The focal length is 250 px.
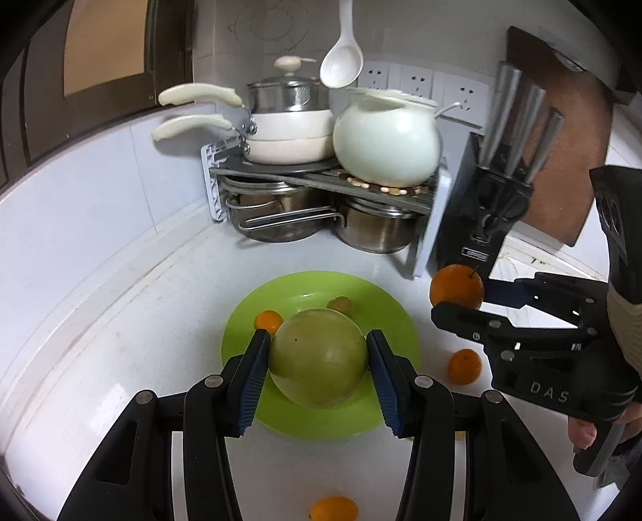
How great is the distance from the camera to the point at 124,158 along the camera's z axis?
0.257 metres

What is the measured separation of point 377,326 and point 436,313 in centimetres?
15.1

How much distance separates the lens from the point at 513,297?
13.5cm

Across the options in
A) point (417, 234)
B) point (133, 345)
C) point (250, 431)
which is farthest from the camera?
point (417, 234)

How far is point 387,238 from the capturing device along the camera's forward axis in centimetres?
38.9

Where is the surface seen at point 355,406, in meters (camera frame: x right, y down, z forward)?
(0.035, 0.129, 0.211)

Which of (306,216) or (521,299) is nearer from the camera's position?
(521,299)

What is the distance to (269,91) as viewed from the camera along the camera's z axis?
0.974 feet

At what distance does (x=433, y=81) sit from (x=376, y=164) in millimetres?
261

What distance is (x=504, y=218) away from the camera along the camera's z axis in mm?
247

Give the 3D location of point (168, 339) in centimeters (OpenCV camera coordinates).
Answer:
(-19.2, 8.7, 26.6)

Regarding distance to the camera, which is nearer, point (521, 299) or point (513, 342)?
point (513, 342)

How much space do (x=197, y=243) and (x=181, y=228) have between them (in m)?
0.043

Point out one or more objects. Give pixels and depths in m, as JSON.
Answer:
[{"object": "green plate", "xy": [401, 320], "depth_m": 0.284}, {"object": "large green fruit", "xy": [318, 358], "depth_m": 0.093}]

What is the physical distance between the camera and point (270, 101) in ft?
1.009

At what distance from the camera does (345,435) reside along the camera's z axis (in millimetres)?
182

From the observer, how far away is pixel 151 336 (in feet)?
0.874

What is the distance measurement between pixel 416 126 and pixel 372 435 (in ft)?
1.113
